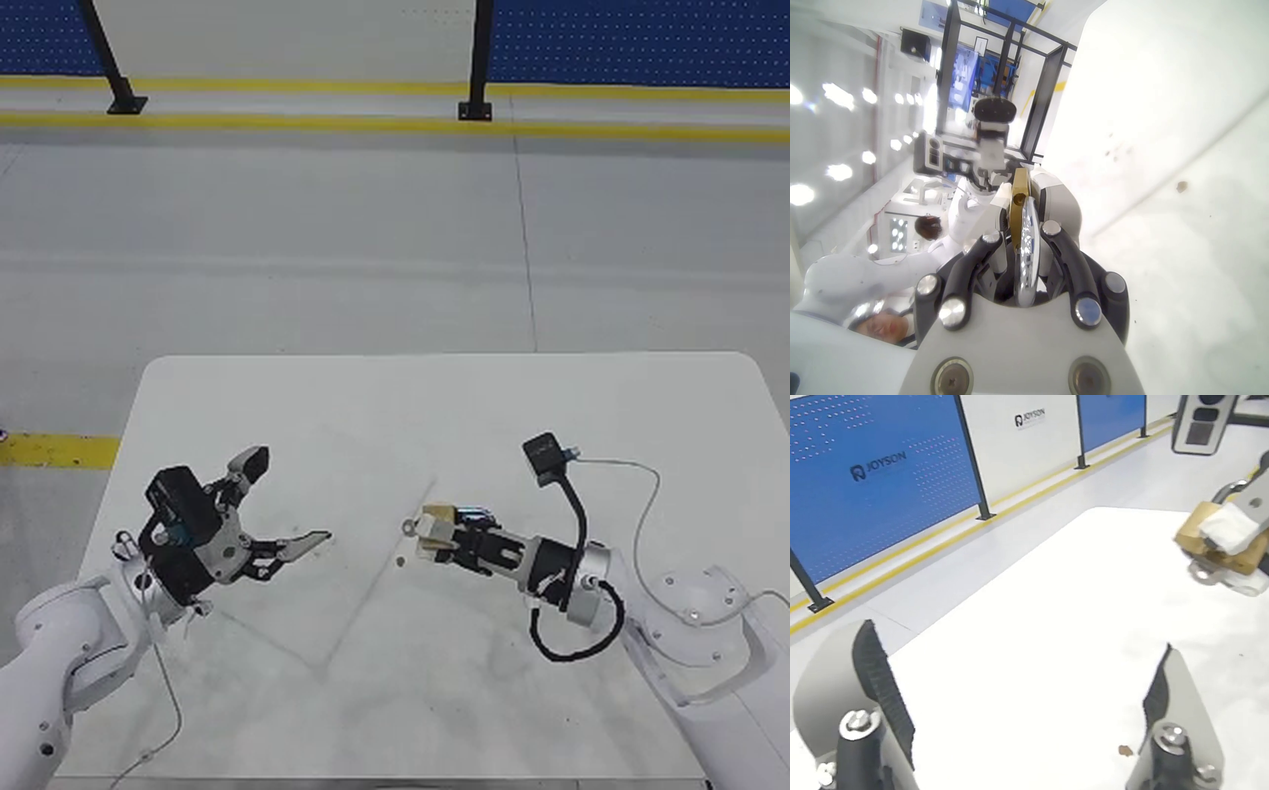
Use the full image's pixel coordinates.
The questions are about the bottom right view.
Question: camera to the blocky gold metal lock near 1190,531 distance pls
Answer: ~18.7 centimetres

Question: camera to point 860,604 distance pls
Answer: ~194.9 centimetres

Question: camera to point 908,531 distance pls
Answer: ~241.7 centimetres

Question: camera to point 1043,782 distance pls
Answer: ~26.9 centimetres

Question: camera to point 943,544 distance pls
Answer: ~249.9 centimetres

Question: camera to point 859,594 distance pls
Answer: ~204.4 centimetres

